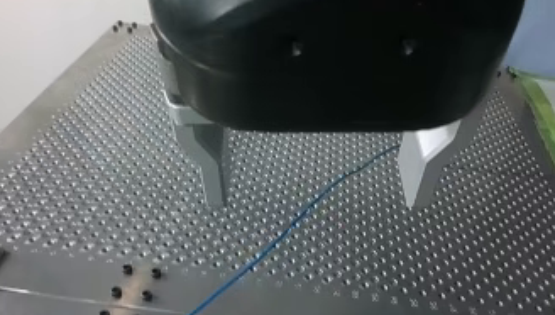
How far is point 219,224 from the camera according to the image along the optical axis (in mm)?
596

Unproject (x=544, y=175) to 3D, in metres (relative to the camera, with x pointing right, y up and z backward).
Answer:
(0.381, -0.026, -0.739)

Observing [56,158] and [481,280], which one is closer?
[481,280]

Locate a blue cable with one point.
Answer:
(268,249)

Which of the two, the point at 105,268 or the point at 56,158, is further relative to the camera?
the point at 56,158

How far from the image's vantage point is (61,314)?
475mm

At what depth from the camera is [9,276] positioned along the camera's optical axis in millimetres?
507

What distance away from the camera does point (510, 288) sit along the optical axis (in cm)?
55.1

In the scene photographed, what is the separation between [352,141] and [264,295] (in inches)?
13.11

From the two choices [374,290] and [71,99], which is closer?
[374,290]

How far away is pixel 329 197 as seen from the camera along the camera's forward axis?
658 mm

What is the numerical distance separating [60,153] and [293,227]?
332 millimetres

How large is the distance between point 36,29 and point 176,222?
1.325 m

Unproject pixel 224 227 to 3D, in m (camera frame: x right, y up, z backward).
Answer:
(-0.062, -0.081, -0.592)

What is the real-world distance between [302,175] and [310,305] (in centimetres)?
22.2

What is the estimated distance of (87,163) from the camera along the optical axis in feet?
2.212

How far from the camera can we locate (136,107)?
805 millimetres

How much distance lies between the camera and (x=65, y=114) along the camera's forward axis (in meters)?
0.771
